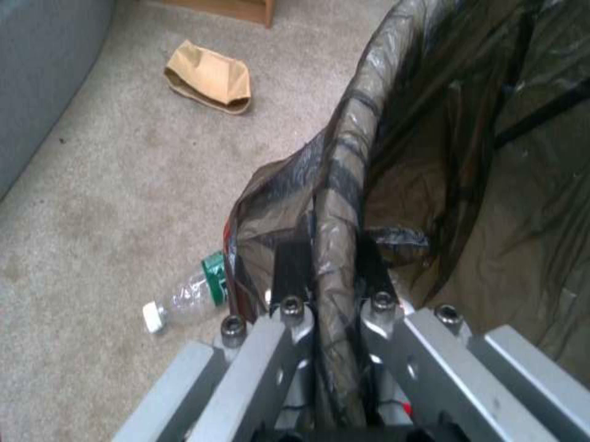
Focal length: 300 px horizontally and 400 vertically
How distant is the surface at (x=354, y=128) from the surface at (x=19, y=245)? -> Approximately 59.6 centimeters
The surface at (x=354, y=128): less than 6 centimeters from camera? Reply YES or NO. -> NO
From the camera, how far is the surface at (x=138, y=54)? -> Approximately 74.6 centimeters
